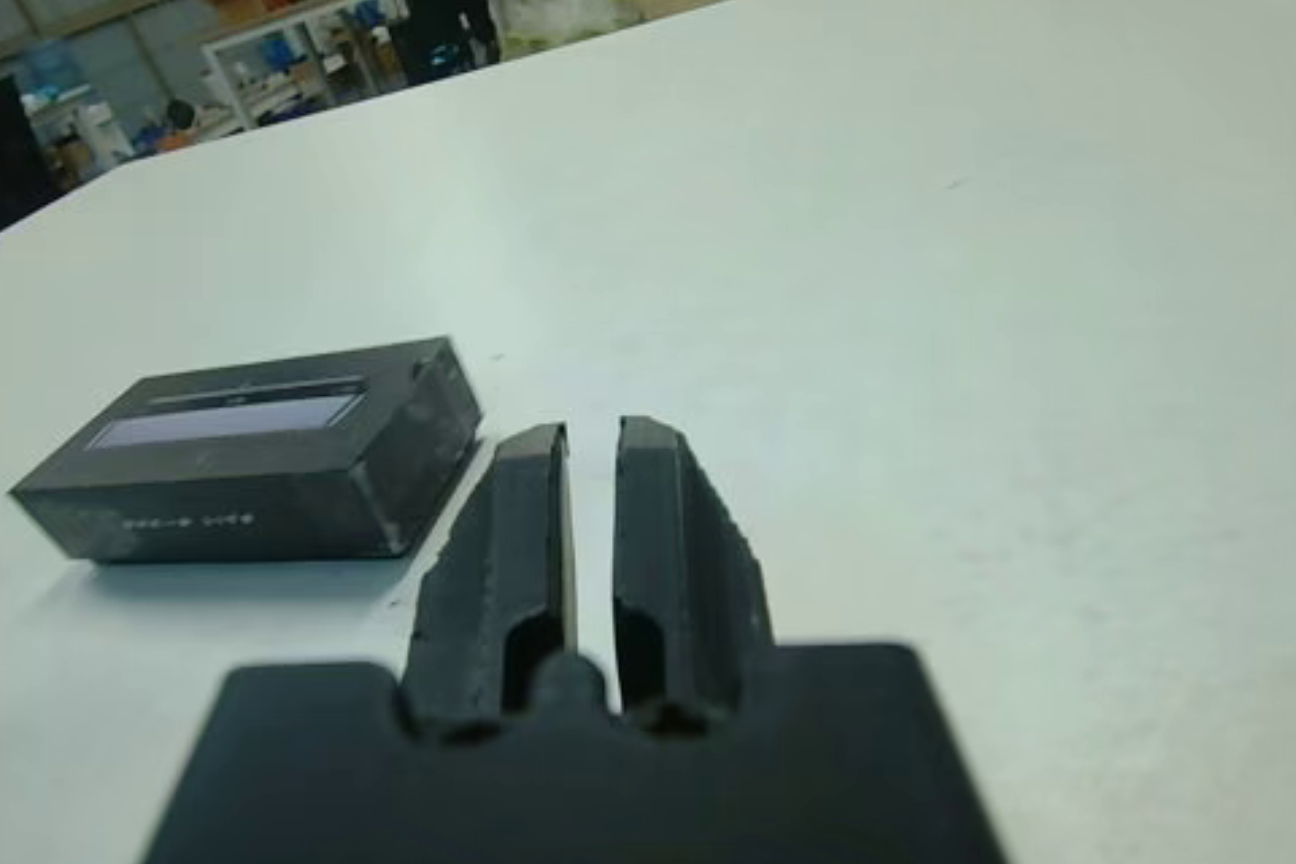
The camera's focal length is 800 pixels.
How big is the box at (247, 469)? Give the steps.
True span ≈ 12.4 cm
Edges: (18, 501), (473, 439)
Apparent span = √((473 - 18)² + (501 - 439)²) = 459 px
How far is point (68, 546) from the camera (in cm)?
22.4
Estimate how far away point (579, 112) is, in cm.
47.7
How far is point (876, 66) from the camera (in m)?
0.379
